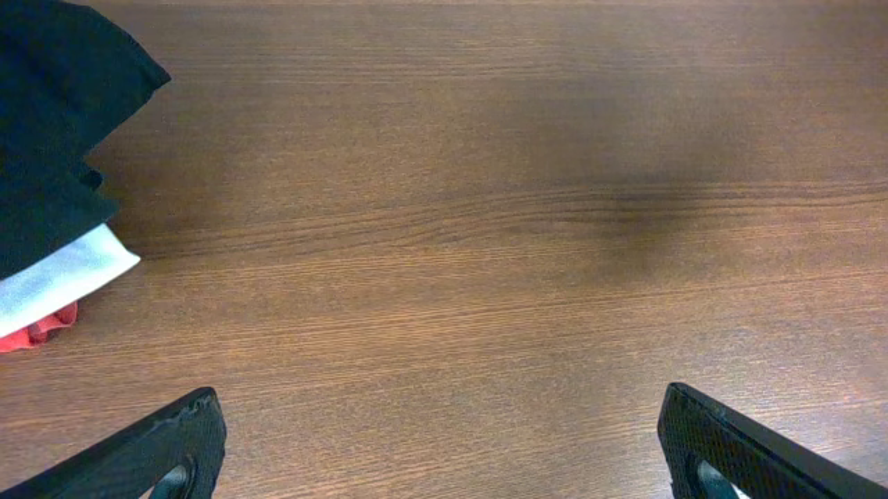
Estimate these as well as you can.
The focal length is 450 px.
1. Say the move that gets the fingers lined up with the black cloth @ [81, 76].
Approximately 21.7 centimetres to the left and 4.8 centimetres up.
2. Should the hand be moved left or right to match up with the white cloth @ [90, 262]?
Left, no doubt.
3. How far ahead of the fingertips, along the gripper's axis, is the black cloth @ [81, 76]?
21.2 centimetres from the fingertips.
4. Project the fingertip-to-white cloth @ [90, 262] vector onto the approach axis: how long is it?
About 20.4 centimetres, forward only.
